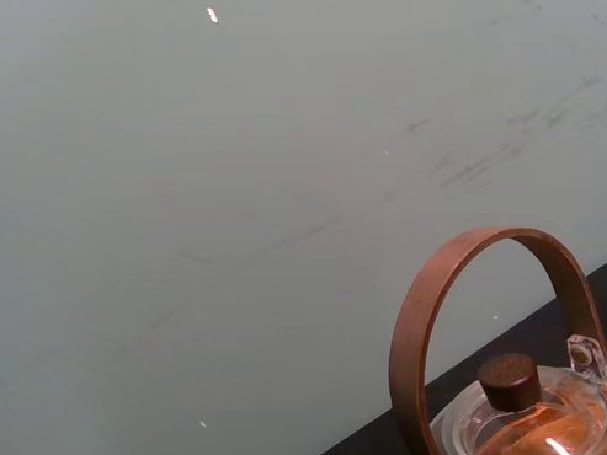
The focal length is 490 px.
Give me the range from the camera to the spot at (349, 113). Measure in inches.
Approximately 15.7 inches.
How far is the spot at (520, 25) from me, looking through this camera? Measure in inches.
Approximately 16.4 inches.
I want to know how far the spot at (446, 228) is from the camera. Measure in inches.
Approximately 17.1 inches.
If you measured from the camera, would the spot at (566, 383) or the spot at (276, 411) be closer?
The spot at (566, 383).
